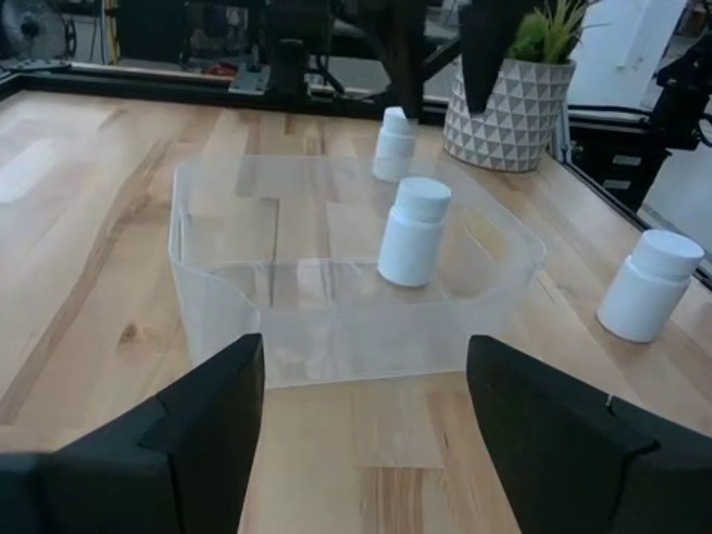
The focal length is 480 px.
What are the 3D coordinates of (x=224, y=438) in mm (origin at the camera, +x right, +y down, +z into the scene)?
(-21, 27, 73)

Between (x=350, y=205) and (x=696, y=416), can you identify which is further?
(x=350, y=205)

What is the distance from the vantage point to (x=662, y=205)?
285.5cm

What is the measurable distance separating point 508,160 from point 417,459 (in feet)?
1.455

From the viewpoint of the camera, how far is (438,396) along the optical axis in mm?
270

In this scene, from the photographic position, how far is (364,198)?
369 mm

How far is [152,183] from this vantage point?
17.43 inches

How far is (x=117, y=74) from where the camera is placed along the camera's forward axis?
655mm

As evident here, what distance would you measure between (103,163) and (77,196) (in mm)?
71

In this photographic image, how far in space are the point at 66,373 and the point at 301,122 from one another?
18.39 inches

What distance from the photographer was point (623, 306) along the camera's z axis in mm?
335

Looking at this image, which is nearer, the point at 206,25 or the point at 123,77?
the point at 123,77

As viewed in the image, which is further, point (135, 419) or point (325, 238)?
point (325, 238)

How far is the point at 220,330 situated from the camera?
0.239 meters

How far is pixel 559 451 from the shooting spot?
0.074 meters

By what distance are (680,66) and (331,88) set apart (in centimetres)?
51.1

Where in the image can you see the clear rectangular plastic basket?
(350, 282)

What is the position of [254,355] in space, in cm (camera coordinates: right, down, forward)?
(-2.0, 1.7, 9.2)
